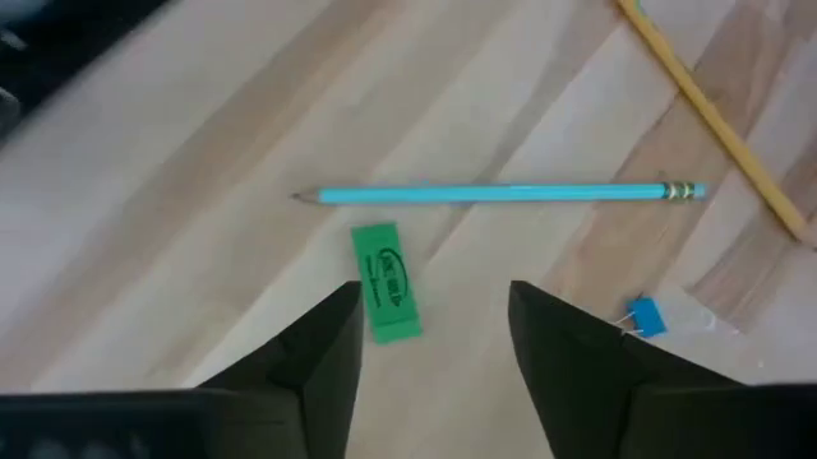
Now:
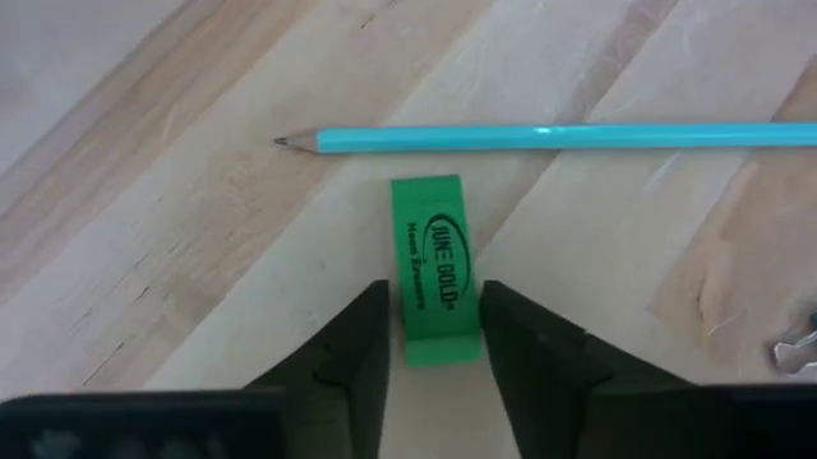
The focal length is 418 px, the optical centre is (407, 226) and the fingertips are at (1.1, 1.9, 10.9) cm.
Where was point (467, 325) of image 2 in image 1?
[412, 313]
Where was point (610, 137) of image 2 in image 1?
[507, 193]
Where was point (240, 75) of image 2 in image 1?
[269, 151]
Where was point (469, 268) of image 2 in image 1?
[406, 281]
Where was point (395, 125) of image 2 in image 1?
[370, 186]
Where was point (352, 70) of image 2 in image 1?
[342, 148]
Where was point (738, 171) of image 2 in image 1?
[587, 215]
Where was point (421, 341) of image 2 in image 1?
[380, 326]
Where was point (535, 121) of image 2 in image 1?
[460, 183]
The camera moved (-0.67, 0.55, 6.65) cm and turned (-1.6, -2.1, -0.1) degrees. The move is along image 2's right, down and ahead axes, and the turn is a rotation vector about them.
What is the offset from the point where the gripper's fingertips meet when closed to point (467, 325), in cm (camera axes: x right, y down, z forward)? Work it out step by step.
In image 1: (412, 313)
Lens distortion: small
With the camera's turn undone = (412, 313) rotated by (1.6, 2.1, 0.1) degrees = (427, 301)
Shift in x = 427 - 467 = -40 px
Pixels from centre = 427 - 407 = 20 px
Depth = (focal length * move right - pixels from centre * move ahead) / shift = (418 * (-0.67) - 20 * 6.65) / (-40) = (-280.06 - 133) / (-40) = -413.06 / (-40) = 10.3 cm
Right of the camera = (x - centre x) * depth / focal length = (467 - 407) * 10.3 / 418 = 1.5 cm
Down from the camera = (y - centre y) * depth / focal length = (325 - 226) * 10.3 / 418 = 2.4 cm
Offset = (right, down, depth) - fingertips = (1.5, 2.4, 10.3) - (1.1, 1.9, 10.9) = (0.4, 0.5, -0.6) cm
Would closing now pinch that exact spot? yes
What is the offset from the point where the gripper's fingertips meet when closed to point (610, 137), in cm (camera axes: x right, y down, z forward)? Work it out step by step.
In image 1: (507, 193)
Lens distortion: small
With the camera's turn undone = (507, 193) rotated by (1.6, 2.1, 0.1) degrees = (524, 181)
Shift in x = 524 - 610 = -86 px
Pixels from centre = 524 - 407 = 117 px
Depth = (focal length * move right - pixels from centre * move ahead) / shift = (418 * (-0.67) - 117 * 6.65) / (-86) = (-280.06 - 778.05) / (-86) = -1058.11 / (-86) = 12.3 cm
Right of the camera ≈ 6.1 cm
Down from the camera ≈ -2.7 cm
Offset = (right, down, depth) - fingertips = (6.1, -2.7, 12.3) - (1.1, 1.9, 10.9) = (5.0, -4.6, 1.4) cm
Would closing now pinch that exact spot? no
